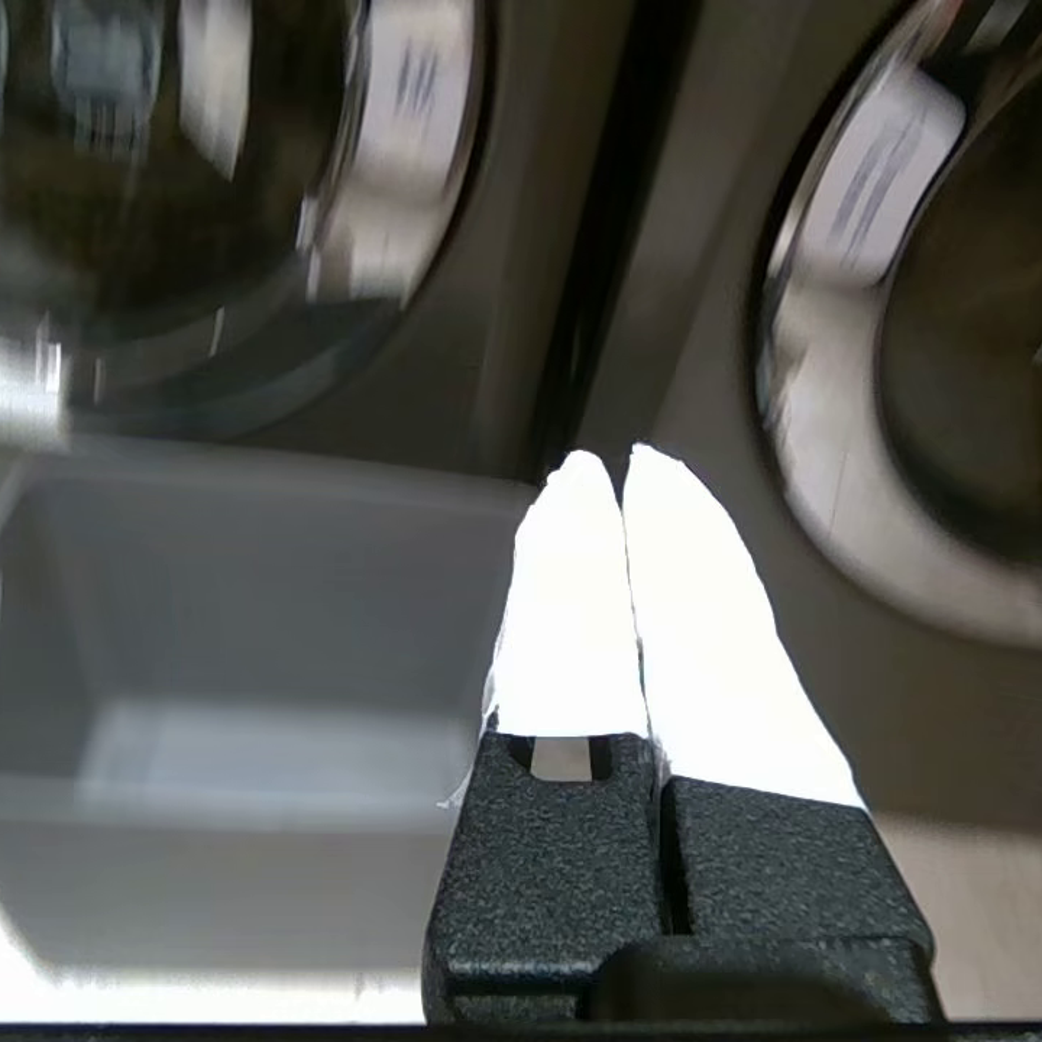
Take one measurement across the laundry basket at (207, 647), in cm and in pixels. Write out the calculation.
Physical size ≈ 36.5 cm
Edge pixels: (147, 973), (243, 456)
Size in pixels = √((243 − 147)² + (973 − 456)²) = 526 px
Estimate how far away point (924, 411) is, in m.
0.584
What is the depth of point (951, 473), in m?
0.613
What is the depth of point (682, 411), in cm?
61.3
